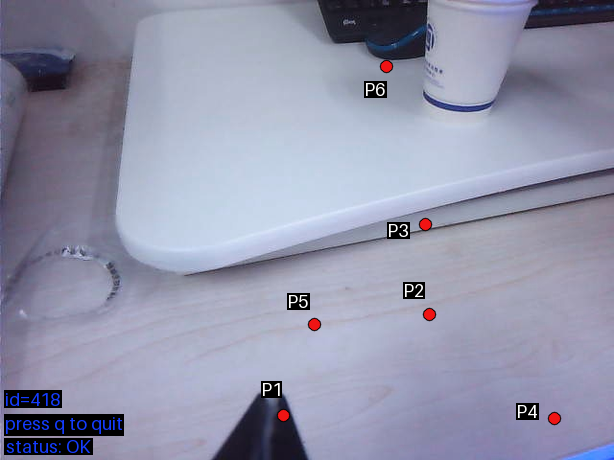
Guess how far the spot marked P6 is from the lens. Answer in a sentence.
From the lens, the spot marked P6 is about 42.7 centimetres away.
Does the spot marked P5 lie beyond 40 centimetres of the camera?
nope
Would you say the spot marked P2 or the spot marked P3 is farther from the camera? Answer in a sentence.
Given the spot marked P2 and the spot marked P3, the farther one from the lens is the spot marked P3.
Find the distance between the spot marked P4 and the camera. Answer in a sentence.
The distance between the camera and the spot marked P4 comes out to 21.9 centimetres.
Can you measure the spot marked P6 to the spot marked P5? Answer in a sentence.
Taking depth into account, the spot marked P6 and the spot marked P5 are 28.1 centimetres apart.
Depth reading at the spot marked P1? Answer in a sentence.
Looking through the camera, the spot marked P1 is about 8.6 centimetres away.
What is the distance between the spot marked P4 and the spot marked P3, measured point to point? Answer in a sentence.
From the spot marked P4 to the spot marked P3 it is 14.4 centimetres.
